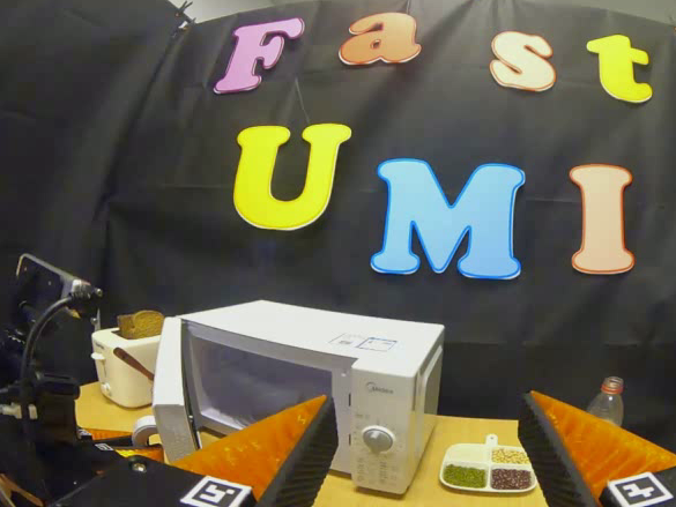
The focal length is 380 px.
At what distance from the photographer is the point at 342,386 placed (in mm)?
431

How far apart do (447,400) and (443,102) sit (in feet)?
2.765

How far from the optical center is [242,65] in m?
1.043

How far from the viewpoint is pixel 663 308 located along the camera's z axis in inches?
23.53

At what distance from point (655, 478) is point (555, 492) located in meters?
0.039

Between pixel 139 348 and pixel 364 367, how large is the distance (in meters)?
0.446

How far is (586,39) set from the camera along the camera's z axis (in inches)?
28.73

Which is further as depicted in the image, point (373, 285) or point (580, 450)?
point (373, 285)

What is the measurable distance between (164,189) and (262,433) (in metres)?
1.092

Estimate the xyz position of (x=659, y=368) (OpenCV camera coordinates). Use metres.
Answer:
(0.723, 0.324, 0.582)

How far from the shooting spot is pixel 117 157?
1068 mm

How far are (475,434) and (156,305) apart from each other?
942 mm

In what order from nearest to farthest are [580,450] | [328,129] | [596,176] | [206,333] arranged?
[580,450] → [206,333] → [596,176] → [328,129]

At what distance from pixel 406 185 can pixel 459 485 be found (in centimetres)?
71.9

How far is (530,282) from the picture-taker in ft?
2.433

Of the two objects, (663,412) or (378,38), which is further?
(378,38)

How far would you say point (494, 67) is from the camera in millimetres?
822

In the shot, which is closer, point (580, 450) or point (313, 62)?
point (580, 450)

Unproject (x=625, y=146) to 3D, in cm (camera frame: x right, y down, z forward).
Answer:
(69.3, -31.0, 67.6)

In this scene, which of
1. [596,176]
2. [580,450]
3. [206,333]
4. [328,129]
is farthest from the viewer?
[328,129]

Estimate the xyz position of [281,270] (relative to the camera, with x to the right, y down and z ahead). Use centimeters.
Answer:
(-14.7, 5.0, 94.7)

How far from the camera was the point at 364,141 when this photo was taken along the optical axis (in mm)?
909

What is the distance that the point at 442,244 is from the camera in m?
0.818
